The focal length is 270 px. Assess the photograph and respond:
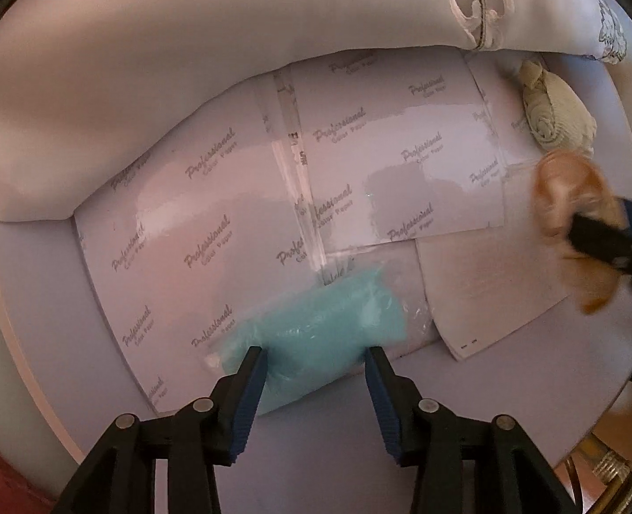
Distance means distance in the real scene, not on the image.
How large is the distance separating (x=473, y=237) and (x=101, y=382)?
9.94 inches

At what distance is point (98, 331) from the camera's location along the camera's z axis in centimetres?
12.1

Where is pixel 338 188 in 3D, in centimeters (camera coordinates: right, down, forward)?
(1.1, -3.2, 12.6)

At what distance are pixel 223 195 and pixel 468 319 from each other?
150 mm

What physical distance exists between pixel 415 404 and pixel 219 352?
0.321ft

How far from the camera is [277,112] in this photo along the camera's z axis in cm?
11.9

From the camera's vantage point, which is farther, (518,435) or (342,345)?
(342,345)

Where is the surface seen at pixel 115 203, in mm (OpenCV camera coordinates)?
(-107, -31, 114)

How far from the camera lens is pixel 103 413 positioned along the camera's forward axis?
0.13m

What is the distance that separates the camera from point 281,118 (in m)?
0.12

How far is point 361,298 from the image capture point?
0.12m

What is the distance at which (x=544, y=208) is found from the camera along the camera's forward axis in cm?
13.9

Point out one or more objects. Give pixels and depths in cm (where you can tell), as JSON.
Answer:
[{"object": "white table", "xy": [321, 481]}, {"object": "pink printed paper", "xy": [215, 202], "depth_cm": 12.1}]

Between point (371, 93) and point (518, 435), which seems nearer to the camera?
point (518, 435)

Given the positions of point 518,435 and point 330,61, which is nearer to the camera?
point 518,435

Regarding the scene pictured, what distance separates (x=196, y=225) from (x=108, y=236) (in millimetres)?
55

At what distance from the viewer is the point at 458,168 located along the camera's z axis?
130 millimetres

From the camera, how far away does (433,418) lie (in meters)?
0.06
